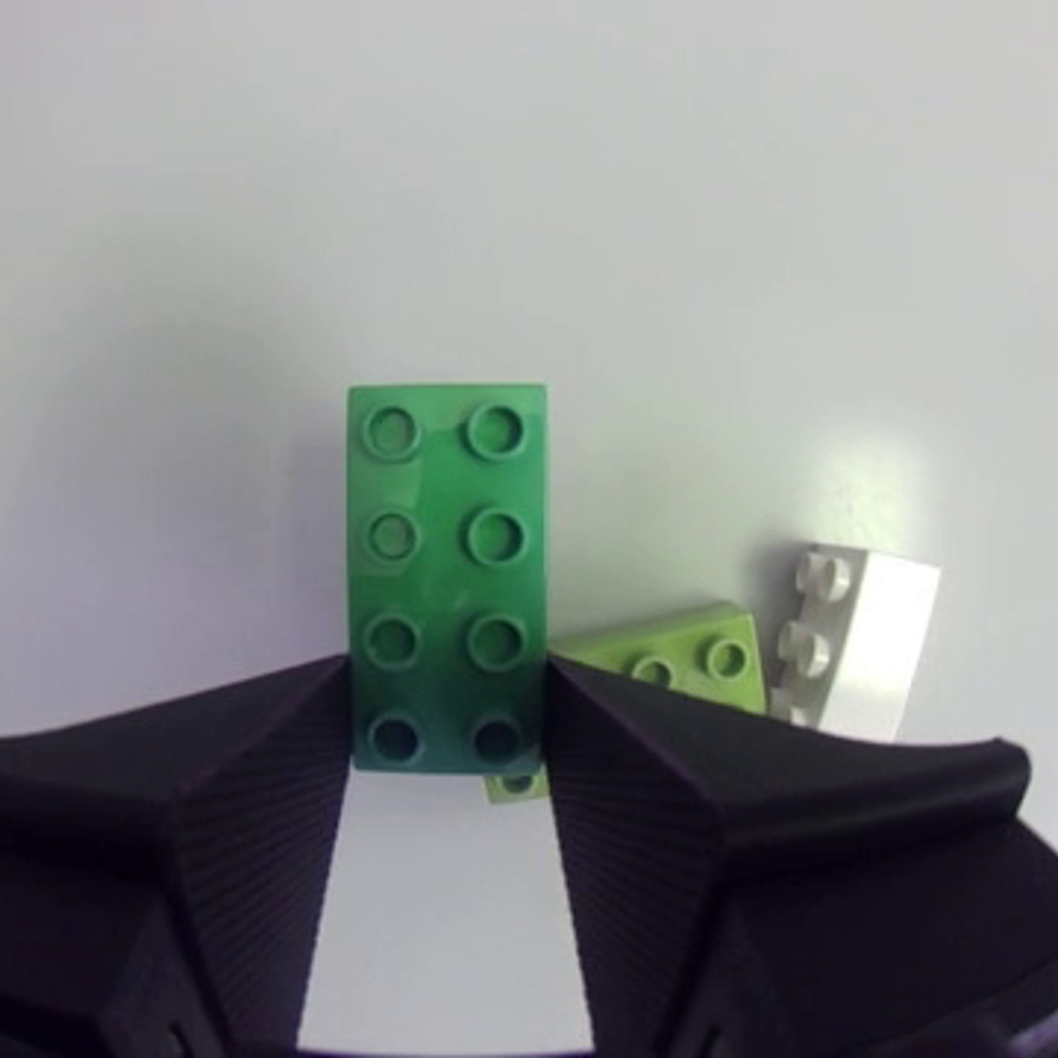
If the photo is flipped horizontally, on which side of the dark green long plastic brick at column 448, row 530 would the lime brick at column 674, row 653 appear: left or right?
left

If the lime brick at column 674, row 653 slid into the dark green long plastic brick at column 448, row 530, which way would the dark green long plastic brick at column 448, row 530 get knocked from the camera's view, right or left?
left

